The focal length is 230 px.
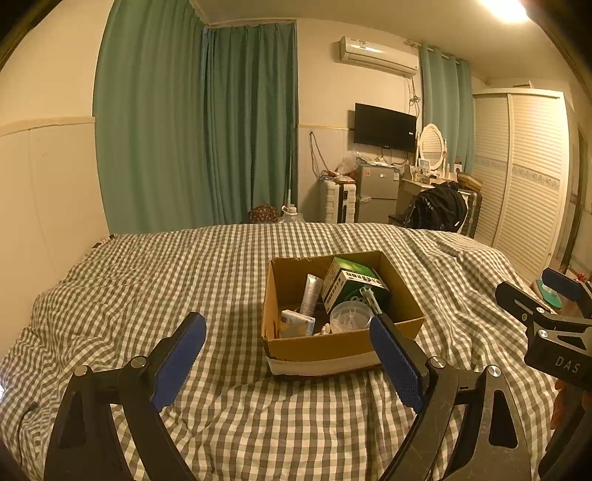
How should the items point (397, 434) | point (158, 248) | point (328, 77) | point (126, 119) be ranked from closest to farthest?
point (397, 434) < point (158, 248) < point (126, 119) < point (328, 77)

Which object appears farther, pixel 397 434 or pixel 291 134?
pixel 291 134

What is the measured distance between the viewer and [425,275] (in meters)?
0.477

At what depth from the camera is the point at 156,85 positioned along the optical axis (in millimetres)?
917

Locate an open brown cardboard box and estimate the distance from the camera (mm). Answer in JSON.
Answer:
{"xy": [335, 346], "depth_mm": 262}

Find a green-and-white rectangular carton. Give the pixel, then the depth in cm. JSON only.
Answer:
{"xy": [352, 283], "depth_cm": 34.9}

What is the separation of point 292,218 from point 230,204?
91.9 cm

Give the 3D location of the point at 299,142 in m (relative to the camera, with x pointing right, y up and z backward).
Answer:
(0.122, 1.125, -2.104)

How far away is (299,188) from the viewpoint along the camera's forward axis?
90.59 inches

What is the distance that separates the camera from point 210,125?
1940mm

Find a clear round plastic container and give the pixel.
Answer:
(350,316)

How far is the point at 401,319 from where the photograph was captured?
0.323 m

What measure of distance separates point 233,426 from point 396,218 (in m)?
1.780

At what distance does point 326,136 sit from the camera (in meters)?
2.067

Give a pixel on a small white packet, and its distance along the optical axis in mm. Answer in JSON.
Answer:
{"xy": [296, 322], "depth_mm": 333}

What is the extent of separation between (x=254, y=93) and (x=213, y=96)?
0.425 metres

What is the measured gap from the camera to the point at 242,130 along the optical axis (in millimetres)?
2067

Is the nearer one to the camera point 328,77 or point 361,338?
point 361,338

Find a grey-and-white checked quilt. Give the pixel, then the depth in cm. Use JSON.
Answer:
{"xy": [155, 281], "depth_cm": 48.4}

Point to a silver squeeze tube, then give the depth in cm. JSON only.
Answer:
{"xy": [310, 294], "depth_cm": 40.5}

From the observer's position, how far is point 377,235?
66.3cm

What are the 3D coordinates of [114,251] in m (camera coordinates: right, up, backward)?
(-0.582, 0.010, -0.607)

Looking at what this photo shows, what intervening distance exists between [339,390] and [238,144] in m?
2.357
